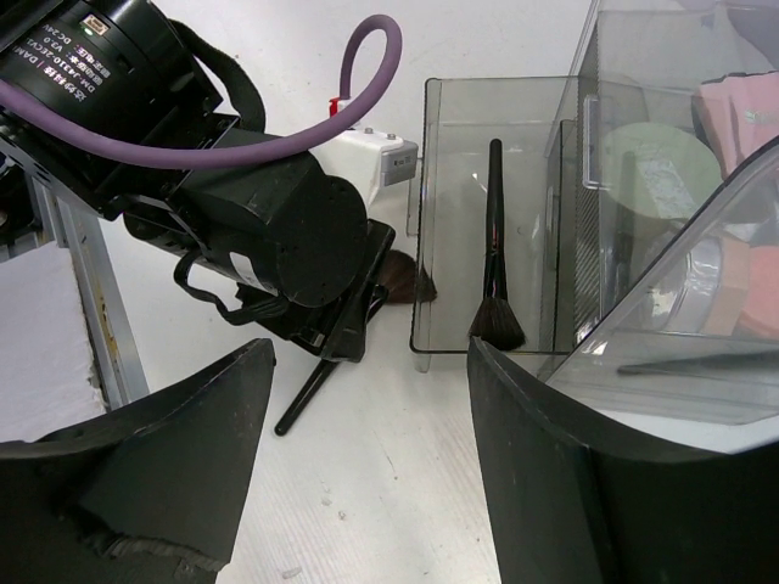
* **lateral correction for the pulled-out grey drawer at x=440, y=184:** 5.4 centimetres right.
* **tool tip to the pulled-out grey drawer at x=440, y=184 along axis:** 30.6 centimetres.
